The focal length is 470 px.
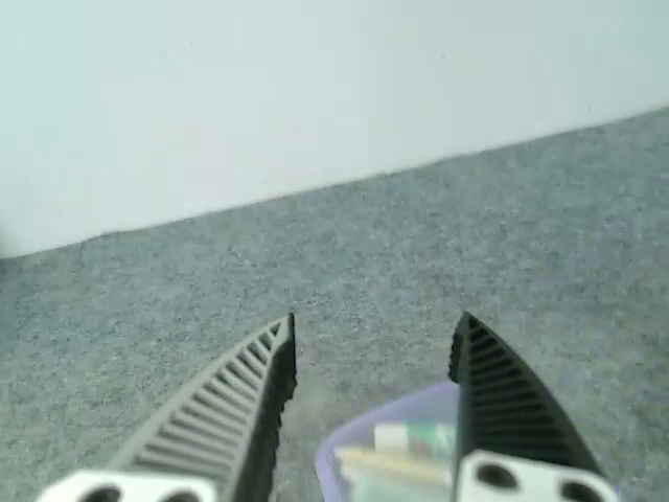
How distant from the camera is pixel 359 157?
22.15 inches

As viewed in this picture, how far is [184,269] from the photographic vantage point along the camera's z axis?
46.6cm

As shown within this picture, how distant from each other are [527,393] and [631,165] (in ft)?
1.916

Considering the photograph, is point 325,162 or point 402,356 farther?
point 325,162

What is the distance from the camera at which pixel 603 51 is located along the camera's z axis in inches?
23.23

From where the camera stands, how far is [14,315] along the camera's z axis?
43.1 cm

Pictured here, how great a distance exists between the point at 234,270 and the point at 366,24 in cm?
27.9

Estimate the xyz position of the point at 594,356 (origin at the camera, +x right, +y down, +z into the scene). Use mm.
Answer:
(203, 80, 368)

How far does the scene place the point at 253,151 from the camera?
51.4cm

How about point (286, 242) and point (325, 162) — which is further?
point (325, 162)

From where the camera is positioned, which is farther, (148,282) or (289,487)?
(148,282)

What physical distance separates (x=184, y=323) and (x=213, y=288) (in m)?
0.046

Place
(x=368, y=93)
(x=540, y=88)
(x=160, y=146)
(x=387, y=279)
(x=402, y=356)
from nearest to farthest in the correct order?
(x=402, y=356) → (x=387, y=279) → (x=160, y=146) → (x=368, y=93) → (x=540, y=88)

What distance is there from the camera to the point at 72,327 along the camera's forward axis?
41.6 cm

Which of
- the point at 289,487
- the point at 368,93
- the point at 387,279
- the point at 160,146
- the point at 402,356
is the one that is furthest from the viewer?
the point at 368,93

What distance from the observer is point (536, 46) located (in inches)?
21.83

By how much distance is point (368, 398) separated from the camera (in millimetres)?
350

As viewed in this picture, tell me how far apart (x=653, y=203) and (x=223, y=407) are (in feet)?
1.838

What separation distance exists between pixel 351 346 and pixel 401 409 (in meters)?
0.068

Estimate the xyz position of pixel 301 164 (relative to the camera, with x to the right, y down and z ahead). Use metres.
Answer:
(-0.036, -0.101, 0.543)

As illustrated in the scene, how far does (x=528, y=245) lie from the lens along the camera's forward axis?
0.468 metres

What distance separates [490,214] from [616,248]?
0.121 meters

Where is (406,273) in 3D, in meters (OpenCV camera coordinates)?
(0.069, 0.020, 0.446)
